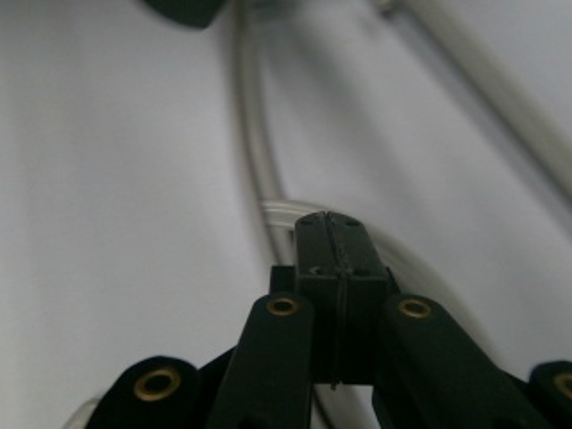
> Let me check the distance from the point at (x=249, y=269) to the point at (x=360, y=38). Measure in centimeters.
I'd say 9.9 centimeters.
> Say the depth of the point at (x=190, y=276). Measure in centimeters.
Its depth is about 12.9 centimeters.
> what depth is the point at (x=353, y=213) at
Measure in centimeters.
12.8 centimeters from the camera.
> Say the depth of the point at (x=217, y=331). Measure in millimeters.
121 millimeters.
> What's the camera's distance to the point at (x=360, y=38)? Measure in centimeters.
It's 15.2 centimeters away.
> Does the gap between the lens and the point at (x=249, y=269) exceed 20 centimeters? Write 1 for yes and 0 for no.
0
